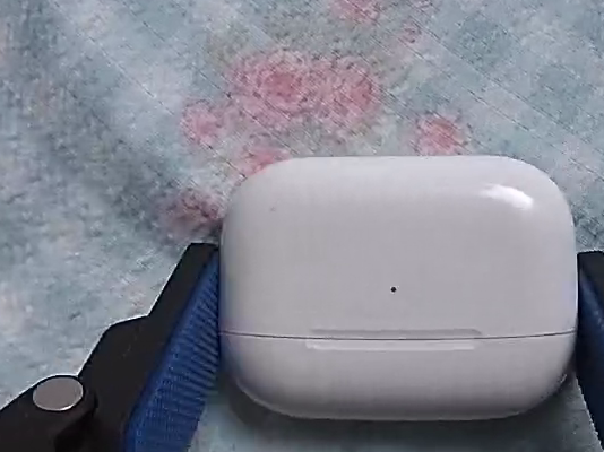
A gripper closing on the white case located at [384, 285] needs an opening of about 2.2 inches.
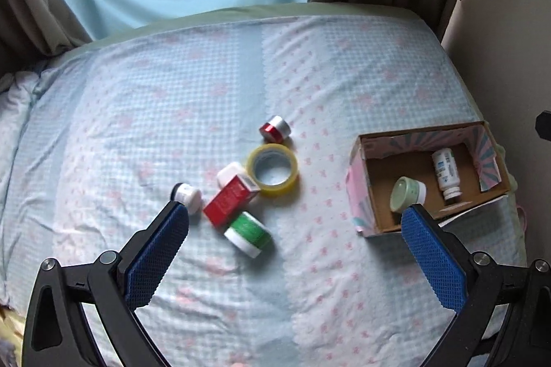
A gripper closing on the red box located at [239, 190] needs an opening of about 2.1 inches.
